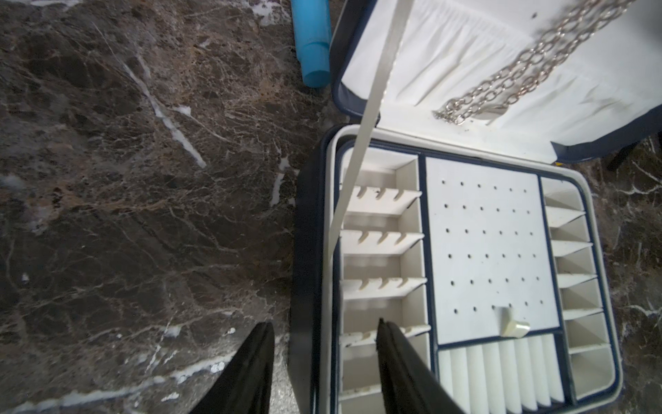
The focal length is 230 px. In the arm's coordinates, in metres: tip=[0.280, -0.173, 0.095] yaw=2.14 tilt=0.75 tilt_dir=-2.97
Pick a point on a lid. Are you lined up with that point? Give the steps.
Lid: pixel (569, 122)
Spot straight below the gripper: (317, 324)
Error right in the image ≈ 0.190 m
Error up in the image ≈ 0.119 m
Image right, in the arm's axes = (cos(yaw), sin(yaw)) = (cos(2.14), sin(2.14)) = (-0.539, 0.842)
Image up, in the arm's axes = (-sin(yaw), cos(yaw)) = (-0.842, -0.539)
Move = error right * image right + error up * image up = 0.190 * (-0.539, 0.842) + 0.119 * (-0.842, -0.539) = (-0.203, 0.096) m
New position = tip + move = (0.280, -0.173) + (-0.203, 0.096) = (0.077, -0.077) m
Distance to move = sqrt((-0.203)^2 + 0.096^2) = 0.225 m
Lined up (within 0.02 m)? 0.225 >= 0.02, so no
